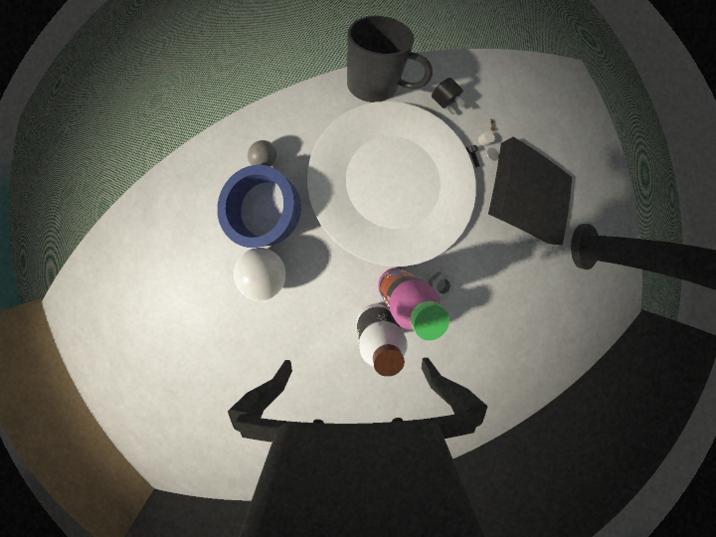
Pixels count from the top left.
(1) Is the camera more than 10cm away from the bolt located at (473, 154)? (Y/N)
Solution: Y
(2) What's the depth to the plate located at (391, 184)? (in cm) Round it. Tell me briefly.
Solution: It's roughly 31cm from the lens.
(3) Depth to the ball located at (260, 273), please. (in cm) Round it. Tell me briefly.
Solution: The camera is 26cm from the ball located at (260, 273).
(4) From this vantage point, how far off is the bottle located at (414, 303)? (in cm) Round it. Tell me briefly.
Solution: I'd estimate 20cm.
(5) The bottle located at (414, 303) and the point at (236, 269): distance? (in cm) Round it. Tell me briefly.
Solution: approx 20cm
(6) Please tell me the depth of the point at (236, 269) as seen from the camera. (in cm) Round it. Tell me briefly.
Solution: 26cm, roughly.
(7) Is the point at (225, 231) further away from the camera than the nut located at (447, 284)? (Y/N)
Solution: N
(8) So how far away from us is the point at (387, 194) in this picture? (in cm) Round it. Tell me briefly.
Solution: Maybe 31cm.
